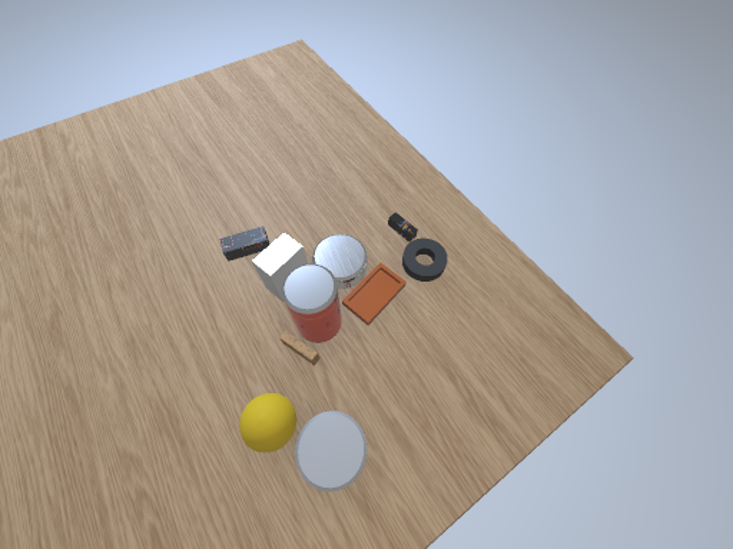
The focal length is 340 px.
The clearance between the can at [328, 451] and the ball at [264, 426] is 0.7 cm.
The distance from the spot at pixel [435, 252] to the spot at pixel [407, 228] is 6.3 cm.
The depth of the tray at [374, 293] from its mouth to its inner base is 0.8 cm.
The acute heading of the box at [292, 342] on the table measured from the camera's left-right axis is 34 deg.
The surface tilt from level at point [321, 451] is 0 deg.
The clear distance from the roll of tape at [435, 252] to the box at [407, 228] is 0.9 cm.
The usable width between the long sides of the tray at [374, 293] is 4.0 cm.
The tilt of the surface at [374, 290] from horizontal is 1 deg.
